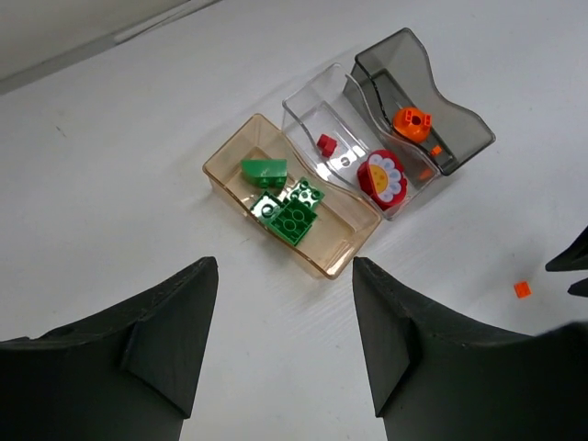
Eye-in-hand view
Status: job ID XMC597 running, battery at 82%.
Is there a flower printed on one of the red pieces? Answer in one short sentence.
Yes, one of the red pieces has a flower on it.
Which one is more distant from the lens: the spot at pixel 153,378 or the red brick near 326,142? Use a full sentence.
Of the spot at pixel 153,378 and the red brick near 326,142, the more distant from the viewpoint is the red brick near 326,142.
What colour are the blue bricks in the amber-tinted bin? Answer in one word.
Green
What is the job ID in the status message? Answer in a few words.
The job ID is XMC597.
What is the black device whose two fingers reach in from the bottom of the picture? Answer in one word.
Gripper
